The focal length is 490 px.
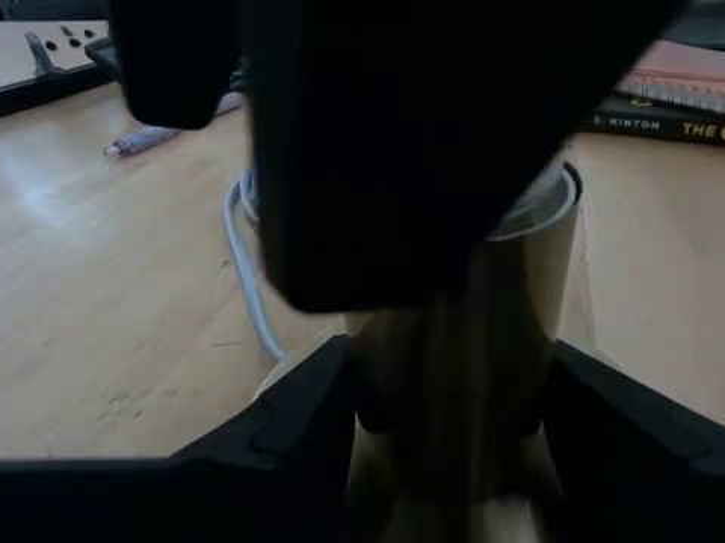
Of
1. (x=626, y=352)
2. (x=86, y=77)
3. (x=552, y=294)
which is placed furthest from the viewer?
(x=86, y=77)

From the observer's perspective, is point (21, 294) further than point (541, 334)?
Yes

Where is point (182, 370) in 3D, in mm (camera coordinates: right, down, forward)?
(-56, 31, 156)

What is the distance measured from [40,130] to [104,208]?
0.638 ft

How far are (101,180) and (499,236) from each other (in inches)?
11.49

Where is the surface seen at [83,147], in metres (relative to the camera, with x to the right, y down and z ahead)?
(-0.193, -0.087, 0.355)

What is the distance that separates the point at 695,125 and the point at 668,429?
0.29 m

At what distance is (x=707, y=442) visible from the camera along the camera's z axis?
0.06 meters

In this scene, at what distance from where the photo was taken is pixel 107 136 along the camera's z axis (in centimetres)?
37.2

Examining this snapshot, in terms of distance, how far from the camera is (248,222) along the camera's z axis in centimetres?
23.9

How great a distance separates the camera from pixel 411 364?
8.2 centimetres

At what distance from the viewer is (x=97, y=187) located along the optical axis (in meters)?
0.29

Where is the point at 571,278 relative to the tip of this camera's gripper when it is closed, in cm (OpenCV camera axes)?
(5.9, -1.8, 6.9)

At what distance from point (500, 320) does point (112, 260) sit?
0.19 m

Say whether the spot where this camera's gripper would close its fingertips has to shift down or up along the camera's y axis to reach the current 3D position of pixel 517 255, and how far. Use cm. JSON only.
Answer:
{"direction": "up", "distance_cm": 2.3}

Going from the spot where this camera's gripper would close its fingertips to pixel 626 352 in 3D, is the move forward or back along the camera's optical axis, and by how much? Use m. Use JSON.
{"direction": "forward", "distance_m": 0.035}

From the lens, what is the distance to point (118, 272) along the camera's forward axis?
210 mm

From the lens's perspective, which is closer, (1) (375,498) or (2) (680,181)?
(1) (375,498)

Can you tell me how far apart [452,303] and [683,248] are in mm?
165

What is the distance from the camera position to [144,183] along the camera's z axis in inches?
11.43

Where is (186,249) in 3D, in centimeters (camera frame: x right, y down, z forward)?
(-7.7, -1.0, 22.1)

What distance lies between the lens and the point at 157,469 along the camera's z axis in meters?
0.04

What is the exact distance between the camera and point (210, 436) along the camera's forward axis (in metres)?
0.07

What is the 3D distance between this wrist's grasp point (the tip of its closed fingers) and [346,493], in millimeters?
37

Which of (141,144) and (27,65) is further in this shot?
(27,65)

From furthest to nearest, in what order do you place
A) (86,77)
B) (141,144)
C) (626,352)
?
(86,77), (141,144), (626,352)

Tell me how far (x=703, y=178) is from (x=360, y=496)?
0.24 metres
